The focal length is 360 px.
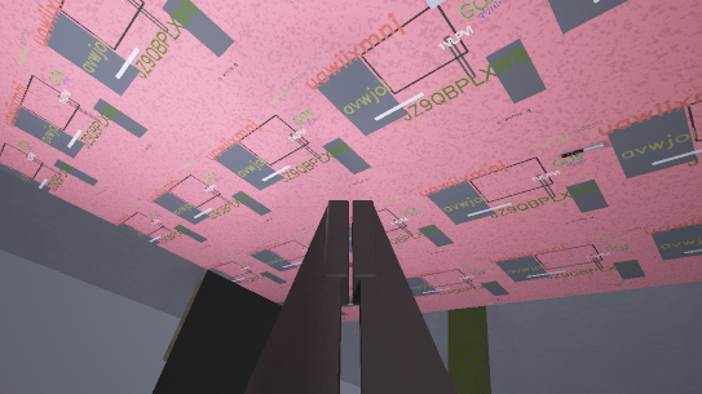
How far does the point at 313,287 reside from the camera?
0.316ft

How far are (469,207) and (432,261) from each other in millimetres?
142

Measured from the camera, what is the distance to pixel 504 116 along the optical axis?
0.290 metres

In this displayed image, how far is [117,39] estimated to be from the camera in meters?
0.295

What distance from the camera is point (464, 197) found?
0.381m

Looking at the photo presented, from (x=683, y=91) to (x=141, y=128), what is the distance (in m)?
0.477

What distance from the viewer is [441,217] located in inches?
16.51

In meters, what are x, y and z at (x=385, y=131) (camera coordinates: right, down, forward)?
(0.033, -0.061, 0.325)

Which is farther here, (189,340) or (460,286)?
(189,340)

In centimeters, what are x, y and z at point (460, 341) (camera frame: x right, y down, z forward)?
(52.1, 68.0, 168.9)

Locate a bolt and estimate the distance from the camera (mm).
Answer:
(585, 150), 297 mm

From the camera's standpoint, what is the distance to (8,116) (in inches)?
16.00

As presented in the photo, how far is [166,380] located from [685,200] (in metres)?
1.857

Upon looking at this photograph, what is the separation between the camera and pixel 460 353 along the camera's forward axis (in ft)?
5.446

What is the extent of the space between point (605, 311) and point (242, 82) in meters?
2.454

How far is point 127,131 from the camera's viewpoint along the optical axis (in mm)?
390

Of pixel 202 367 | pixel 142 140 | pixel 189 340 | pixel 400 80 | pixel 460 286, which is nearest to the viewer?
pixel 400 80

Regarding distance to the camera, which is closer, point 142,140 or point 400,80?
point 400,80
